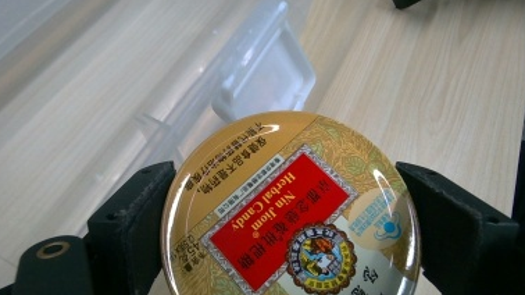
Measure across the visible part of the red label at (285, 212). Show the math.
Actual size ≈ 3.4 cm
Edges: (232, 265), (325, 173)
Size in the image = √((325 − 232)² + (265 − 173)²) = 131 px
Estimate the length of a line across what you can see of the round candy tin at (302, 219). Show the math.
Actual size ≈ 6.5 cm
Edges: (164, 219), (414, 219)
Size in the image = 414 − 164 = 250 px
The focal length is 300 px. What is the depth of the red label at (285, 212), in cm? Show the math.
Depth = focal length × actual size / size in the image = 300 × 3.4 / 131 = 7.8 cm
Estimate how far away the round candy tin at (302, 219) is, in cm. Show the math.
Depth = focal length × actual size / size in the image = 300 × 6.5 / 250 = 7.8 cm
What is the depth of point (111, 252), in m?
0.066
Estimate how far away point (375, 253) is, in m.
0.075
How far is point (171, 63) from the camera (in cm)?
26.2
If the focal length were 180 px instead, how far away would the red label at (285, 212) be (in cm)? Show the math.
Depth = focal length × actual size / size in the image = 180 × 3.4 / 131 = 4.7 cm
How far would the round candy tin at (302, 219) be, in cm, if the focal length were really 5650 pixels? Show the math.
Depth = focal length × actual size / size in the image = 5650 × 6.5 / 250 = 146.9 cm
